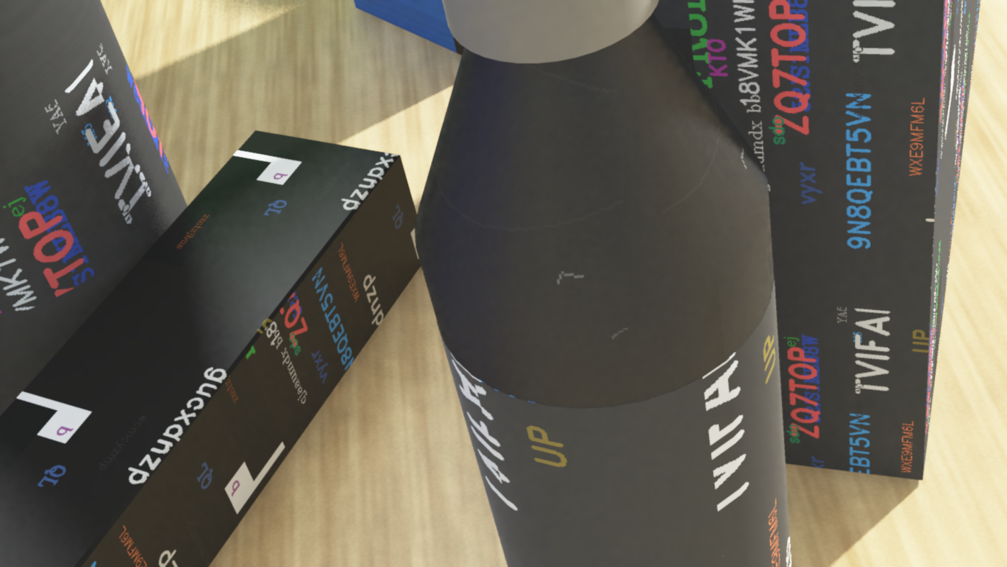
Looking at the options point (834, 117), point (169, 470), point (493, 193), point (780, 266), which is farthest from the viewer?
point (169, 470)

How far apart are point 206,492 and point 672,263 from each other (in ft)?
0.529

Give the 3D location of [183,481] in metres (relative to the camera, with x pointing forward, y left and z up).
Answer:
(0.314, 0.071, -0.044)

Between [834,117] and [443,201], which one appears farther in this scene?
[834,117]

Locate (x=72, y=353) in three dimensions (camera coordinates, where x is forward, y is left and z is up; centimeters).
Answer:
(33.5, 10.2, -1.7)

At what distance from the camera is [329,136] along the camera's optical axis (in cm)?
44.7

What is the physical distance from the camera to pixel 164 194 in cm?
37.1

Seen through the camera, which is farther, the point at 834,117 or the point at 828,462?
the point at 828,462

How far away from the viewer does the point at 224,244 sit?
35.5cm

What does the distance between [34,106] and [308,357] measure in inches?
3.46

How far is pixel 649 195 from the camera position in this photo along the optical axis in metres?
0.196

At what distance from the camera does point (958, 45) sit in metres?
0.300

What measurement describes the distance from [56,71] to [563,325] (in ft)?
0.573

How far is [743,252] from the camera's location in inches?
8.11

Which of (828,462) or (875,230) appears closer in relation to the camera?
(875,230)

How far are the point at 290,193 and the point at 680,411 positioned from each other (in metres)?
0.177

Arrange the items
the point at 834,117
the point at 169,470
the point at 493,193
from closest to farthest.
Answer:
1. the point at 493,193
2. the point at 834,117
3. the point at 169,470

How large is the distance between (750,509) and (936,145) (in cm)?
7.2

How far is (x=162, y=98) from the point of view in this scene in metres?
0.480

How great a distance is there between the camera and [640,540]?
23.4cm

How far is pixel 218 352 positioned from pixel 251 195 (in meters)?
0.057

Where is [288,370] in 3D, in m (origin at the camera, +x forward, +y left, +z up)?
(0.343, 0.052, -0.021)

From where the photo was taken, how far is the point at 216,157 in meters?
0.449
